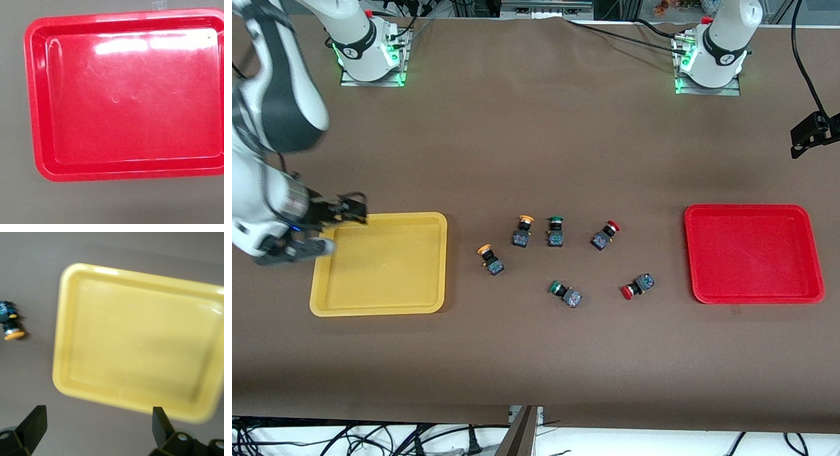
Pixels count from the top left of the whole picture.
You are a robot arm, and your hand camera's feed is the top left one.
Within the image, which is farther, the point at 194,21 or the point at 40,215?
the point at 40,215

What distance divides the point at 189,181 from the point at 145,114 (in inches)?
5.31

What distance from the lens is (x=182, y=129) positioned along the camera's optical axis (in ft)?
1.789

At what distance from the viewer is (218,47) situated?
0.523m

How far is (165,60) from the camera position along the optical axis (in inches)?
21.39

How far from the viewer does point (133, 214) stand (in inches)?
22.57

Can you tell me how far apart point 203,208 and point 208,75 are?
0.227m

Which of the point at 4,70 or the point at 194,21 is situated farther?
the point at 4,70

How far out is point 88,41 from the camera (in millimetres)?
567

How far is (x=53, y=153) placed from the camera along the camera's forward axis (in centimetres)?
59.0

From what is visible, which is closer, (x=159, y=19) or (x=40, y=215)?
(x=159, y=19)

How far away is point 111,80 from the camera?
564 millimetres

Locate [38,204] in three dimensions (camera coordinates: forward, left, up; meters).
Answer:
(0.607, 0.126, -0.162)

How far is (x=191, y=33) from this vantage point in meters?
0.531

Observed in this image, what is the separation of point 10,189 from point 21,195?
2.1cm

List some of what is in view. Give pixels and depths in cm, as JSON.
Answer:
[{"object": "red tray", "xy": [131, 85], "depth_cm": 55.7}]

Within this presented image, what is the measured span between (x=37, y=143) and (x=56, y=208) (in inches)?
4.84

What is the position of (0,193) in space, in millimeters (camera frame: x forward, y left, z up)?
(618, 191, -143)
